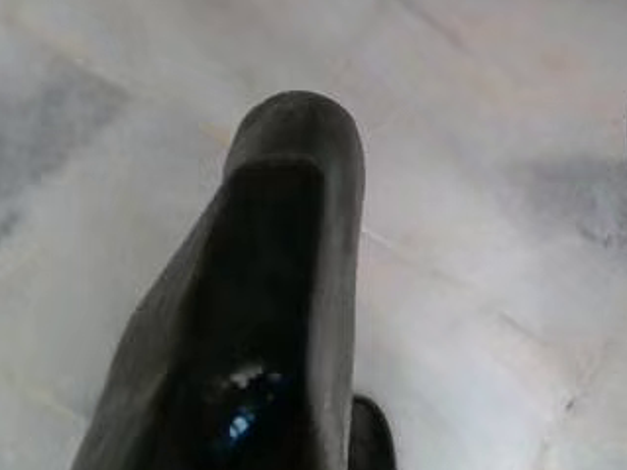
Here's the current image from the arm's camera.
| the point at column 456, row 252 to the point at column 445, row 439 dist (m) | 0.149 |
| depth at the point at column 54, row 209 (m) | 0.701 |
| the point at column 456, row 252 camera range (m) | 0.663 |
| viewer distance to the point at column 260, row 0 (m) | 0.695 |
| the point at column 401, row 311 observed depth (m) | 0.664 |
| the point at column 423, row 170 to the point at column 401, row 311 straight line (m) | 0.120 |
